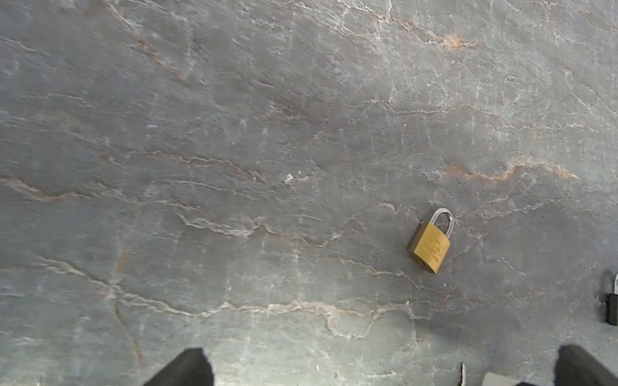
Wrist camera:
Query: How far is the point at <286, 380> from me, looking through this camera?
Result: 20.3 cm
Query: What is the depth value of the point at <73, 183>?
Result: 18.0 cm
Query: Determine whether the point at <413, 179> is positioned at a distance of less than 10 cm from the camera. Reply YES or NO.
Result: NO
